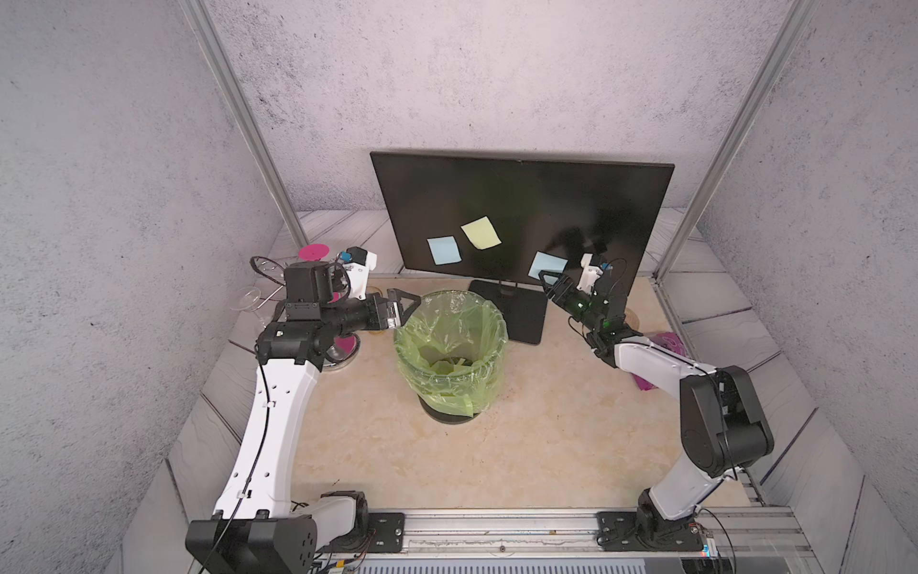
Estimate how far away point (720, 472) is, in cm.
48.1
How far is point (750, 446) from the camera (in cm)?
47.5
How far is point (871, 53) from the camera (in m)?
0.603
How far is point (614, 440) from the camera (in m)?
0.875
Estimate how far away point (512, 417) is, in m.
0.914
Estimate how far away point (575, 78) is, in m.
0.817
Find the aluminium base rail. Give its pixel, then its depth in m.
(782, 530), 0.758 m
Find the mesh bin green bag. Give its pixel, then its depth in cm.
(450, 344), 89.2 cm
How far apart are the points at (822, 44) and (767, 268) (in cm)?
43.6
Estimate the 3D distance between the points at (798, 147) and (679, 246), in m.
0.421
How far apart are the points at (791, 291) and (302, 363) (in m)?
0.948
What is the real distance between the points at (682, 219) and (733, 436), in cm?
80.8
